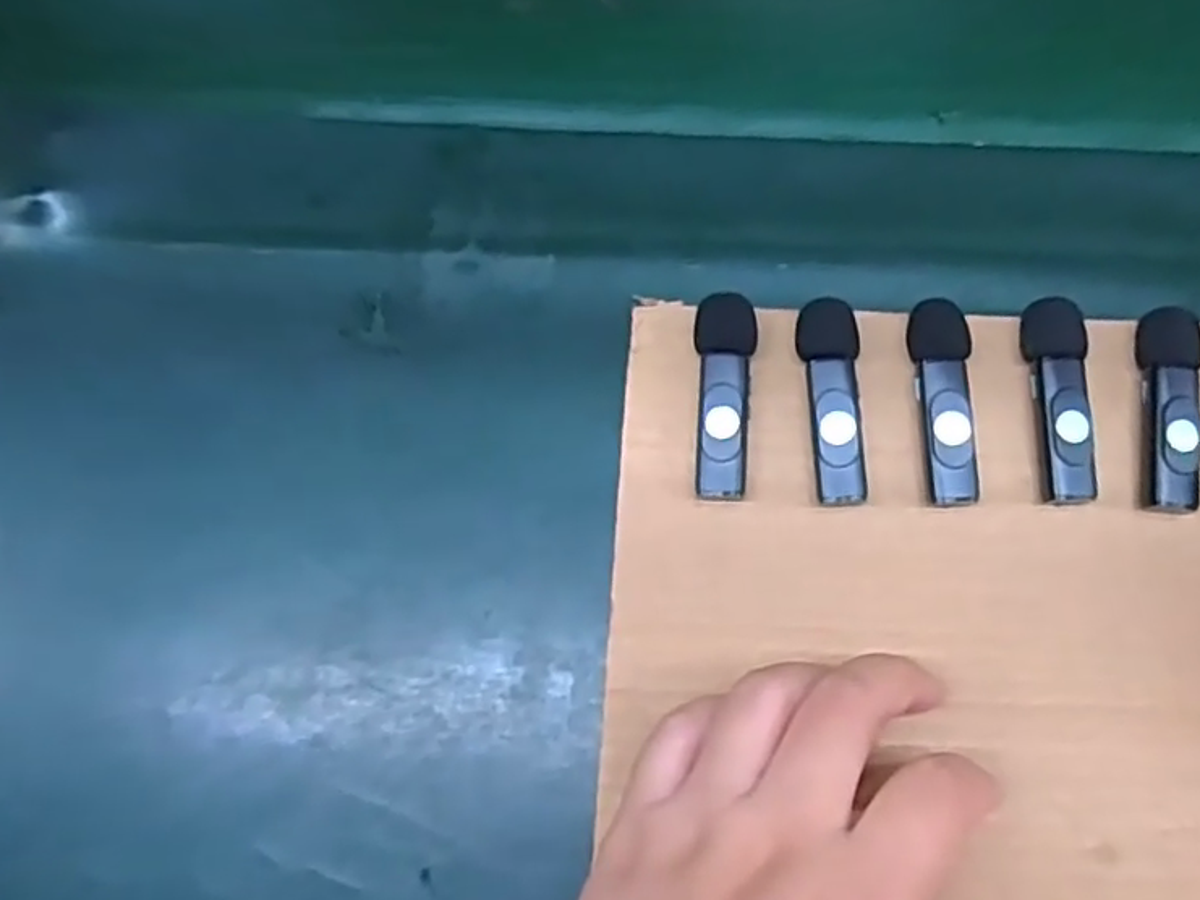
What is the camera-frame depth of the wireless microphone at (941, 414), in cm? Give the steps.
Edges: (936, 298), (948, 506)
True span parallel to the image plane ≈ 6.6 cm
Apparent span = √((948 - 936)² + (506 - 298)²) = 208 px
Focal length ≈ 940 px
Depth = focal length · true span / apparent span = 940 · 6.6 / 208 = 29.8 cm
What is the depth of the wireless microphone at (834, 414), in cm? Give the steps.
Edges: (822, 298), (843, 505)
True span parallel to the image plane ≈ 6.6 cm
Apparent span = √((843 - 822)² + (505 - 298)²) = 208 px
Depth = focal length · true span / apparent span = 940 · 6.6 / 208 = 29.8 cm
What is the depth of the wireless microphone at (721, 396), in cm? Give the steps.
Edges: (725, 293), (725, 500)
True span parallel to the image plane ≈ 6.5 cm
Apparent span = 500 - 293 = 207 px
Depth = focal length · true span / apparent span = 940 · 6.5 / 207 = 29.5 cm
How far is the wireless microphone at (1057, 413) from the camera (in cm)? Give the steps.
Edges: (1049, 297), (1065, 505)
True span parallel to the image plane ≈ 6.6 cm
Apparent span = √((1065 - 1049)² + (505 - 297)²) = 209 px
Depth = focal length · true span / apparent span = 940 · 6.6 / 209 = 29.7 cm
